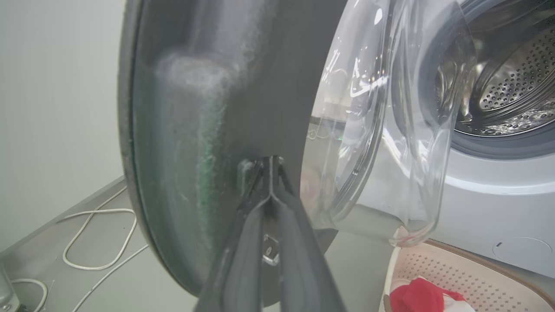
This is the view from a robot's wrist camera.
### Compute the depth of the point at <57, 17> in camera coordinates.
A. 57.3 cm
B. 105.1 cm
A

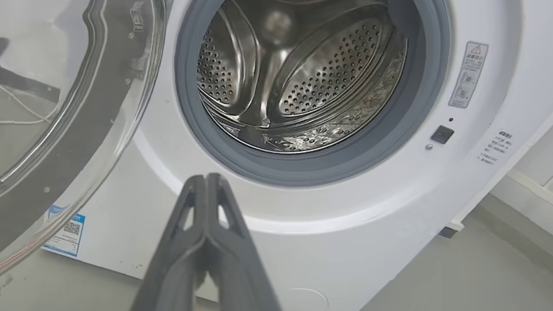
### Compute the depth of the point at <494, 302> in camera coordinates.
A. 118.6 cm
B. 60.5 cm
A

